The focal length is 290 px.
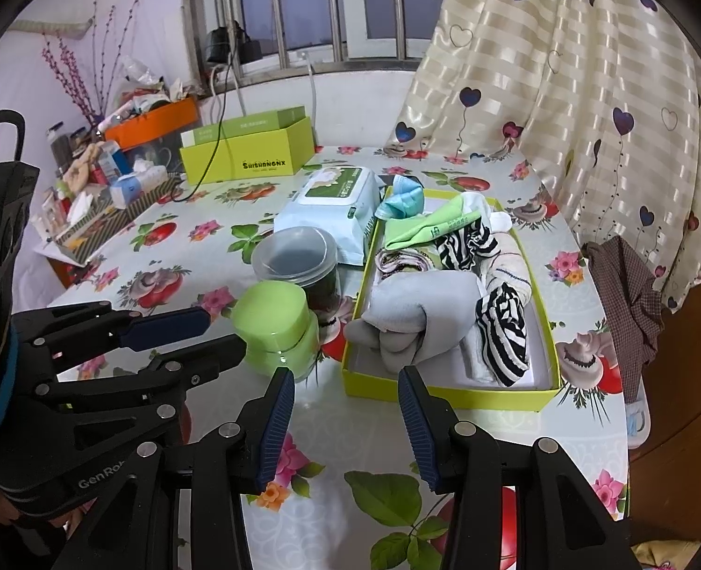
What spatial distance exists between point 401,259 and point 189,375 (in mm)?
182

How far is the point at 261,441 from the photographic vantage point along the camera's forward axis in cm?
7.2

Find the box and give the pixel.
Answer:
(448, 396)

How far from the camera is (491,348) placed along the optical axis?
0.543 ft

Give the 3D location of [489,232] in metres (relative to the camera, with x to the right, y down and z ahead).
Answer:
(0.128, -0.050, 0.241)

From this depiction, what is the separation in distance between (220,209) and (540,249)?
0.484 metres

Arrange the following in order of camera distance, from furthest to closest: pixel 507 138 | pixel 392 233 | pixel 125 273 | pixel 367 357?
pixel 507 138, pixel 125 273, pixel 392 233, pixel 367 357

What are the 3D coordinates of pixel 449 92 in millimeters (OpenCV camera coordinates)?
(198, -386, 455)

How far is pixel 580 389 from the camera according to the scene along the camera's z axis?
172mm

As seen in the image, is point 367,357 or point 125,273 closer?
point 367,357

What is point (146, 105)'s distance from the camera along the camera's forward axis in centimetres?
48.5

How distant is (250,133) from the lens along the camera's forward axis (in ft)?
1.554

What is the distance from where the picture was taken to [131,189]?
499 millimetres

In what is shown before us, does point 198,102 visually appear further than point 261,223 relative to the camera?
Yes

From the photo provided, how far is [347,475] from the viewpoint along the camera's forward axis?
5.95 inches

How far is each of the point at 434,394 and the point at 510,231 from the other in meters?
0.221

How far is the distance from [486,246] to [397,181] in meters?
0.113

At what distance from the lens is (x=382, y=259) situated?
24.6cm
